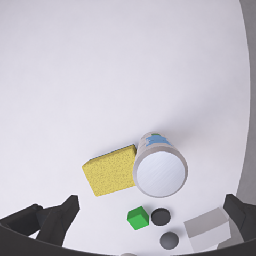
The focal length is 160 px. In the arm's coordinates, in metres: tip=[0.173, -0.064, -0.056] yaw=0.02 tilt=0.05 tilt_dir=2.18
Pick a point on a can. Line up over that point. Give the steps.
Can: at (159, 166)
Going straight down, the gripper lands at: (152, 182)
Offset right in the image ≈ 0.005 m
Offset up in the image ≈ 0.016 m
Image right, in the arm's axes = (cos(yaw), sin(yaw)) = (cos(0.02), sin(0.02)) = (1.000, 0.020)
Image up, in the arm's axes = (-sin(yaw), cos(yaw)) = (-0.020, 1.000)
Move = offset right * image right + offset up * image up = 0.005 * (1.000, 0.020) + 0.016 * (-0.020, 1.000) = (0.005, 0.016) m
Target = tip + move = (0.173, -0.064) + (0.005, 0.016) = (0.178, -0.048) m
Distance to move = sqrt(0.005^2 + 0.016^2) = 0.017 m
Lined up before moving (within 0.02 m)? 0.017 < 0.02, so yes
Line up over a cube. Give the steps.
Cube: at (138, 218)
Going straight down, the gripper lands at: (152, 182)
Offset right in the image ≈ -0.015 m
Offset up in the image ≈ -0.120 m
Image right, in the arm's axes = (cos(yaw), sin(yaw)) = (cos(0.02), sin(0.02)) = (1.000, 0.020)
Image up, in the arm's axes = (-sin(yaw), cos(yaw)) = (-0.020, 1.000)
Move = offset right * image right + offset up * image up = -0.015 * (1.000, 0.020) + (-0.120) * (-0.020, 1.000) = (-0.013, -0.120) m
Target = tip + move = (0.173, -0.064) + (-0.013, -0.120) = (0.160, -0.184) m
Distance to move = sqrt((-0.013)^2 + (-0.120)^2) = 0.121 m
Lined up before moving (within 0.02 m)? 0.121 >= 0.02, so no
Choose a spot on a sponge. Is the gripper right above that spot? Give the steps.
Sponge: at (111, 171)
Going straight down, the gripper lands at: (152, 182)
Offset right in the image ≈ -0.059 m
Offset up in the image ≈ -0.026 m (measured parallel to the ground, though from here the point appears above the landing spot)
Image right, in the arm's axes = (cos(yaw), sin(yaw)) = (cos(0.02), sin(0.02)) = (1.000, 0.020)
Image up, in the arm's axes = (-sin(yaw), cos(yaw)) = (-0.020, 1.000)
Move = offset right * image right + offset up * image up = -0.059 * (1.000, 0.020) + (-0.026) * (-0.020, 1.000) = (-0.058, -0.027) m
Target = tip + move = (0.173, -0.064) + (-0.058, -0.027) = (0.115, -0.091) m
Distance to move = sqrt((-0.058)^2 + (-0.027)^2) = 0.064 m
Lined up (within 0.02 m)? 0.064 >= 0.02, so no
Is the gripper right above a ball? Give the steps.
Ball: at (169, 240)
Going straight down, the gripper lands at: (152, 182)
Offset right in the image ≈ 0.044 m
Offset up in the image ≈ -0.176 m
Image right, in the arm's axes = (cos(yaw), sin(yaw)) = (cos(0.02), sin(0.02)) = (1.000, 0.020)
Image up, in the arm's axes = (-sin(yaw), cos(yaw)) = (-0.020, 1.000)
Move = offset right * image right + offset up * image up = 0.044 * (1.000, 0.020) + (-0.176) * (-0.020, 1.000) = (0.048, -0.175) m
Target = tip + move = (0.173, -0.064) + (0.048, -0.175) = (0.221, -0.239) m
Distance to move = sqrt(0.048^2 + (-0.175)^2) = 0.181 m
Lined up (within 0.02 m)? 0.181 >= 0.02, so no
